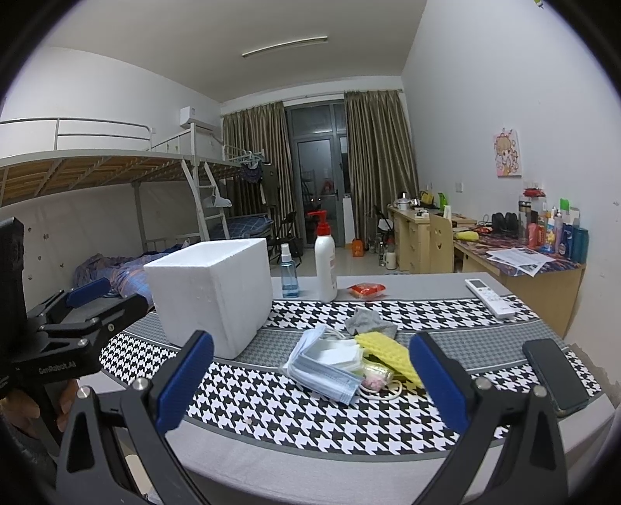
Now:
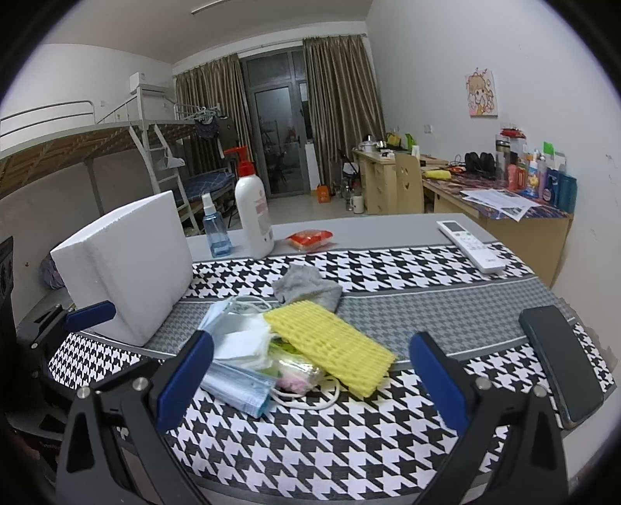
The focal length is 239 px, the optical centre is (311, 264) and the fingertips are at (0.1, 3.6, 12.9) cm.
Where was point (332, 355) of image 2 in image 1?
[401, 362]
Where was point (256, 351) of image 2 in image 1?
[354, 358]
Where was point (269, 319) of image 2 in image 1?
[359, 339]
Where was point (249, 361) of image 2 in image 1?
[348, 365]
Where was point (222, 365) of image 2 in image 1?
[329, 367]
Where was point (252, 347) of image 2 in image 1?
[350, 356]
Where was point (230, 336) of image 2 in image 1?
[325, 352]
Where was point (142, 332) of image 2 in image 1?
[236, 348]
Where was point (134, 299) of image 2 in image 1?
[236, 320]
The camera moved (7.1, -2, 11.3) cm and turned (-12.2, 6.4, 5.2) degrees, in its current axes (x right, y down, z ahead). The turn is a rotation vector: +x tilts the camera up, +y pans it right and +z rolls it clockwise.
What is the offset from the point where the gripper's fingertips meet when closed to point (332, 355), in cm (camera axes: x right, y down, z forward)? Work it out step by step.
Match in image 1: (401, 362)
Lens distortion: too large to triangulate
Depth ~ 17.8 cm
Right of the camera ~ 1.7 cm
Down from the camera ~ 7.2 cm
Offset = (right, down, depth) - fingertips = (1.7, 7.2, 17.8) - (0.1, 3.6, 12.9) = (1.6, 3.6, 4.9) cm
Would closing now pinch that exact spot? no
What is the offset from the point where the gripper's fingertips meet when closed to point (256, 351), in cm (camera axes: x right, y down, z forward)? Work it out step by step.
Match in image 1: (354, 358)
Lens distortion: too large to triangulate
Depth ~ 17.7 cm
Right of the camera ~ -4.3 cm
Down from the camera ~ 6.9 cm
Offset = (right, down, depth) - fingertips = (-4.3, 6.9, 17.7) - (0.1, 3.6, 12.9) = (-4.4, 3.3, 4.8) cm
Would closing now pinch that exact spot? no
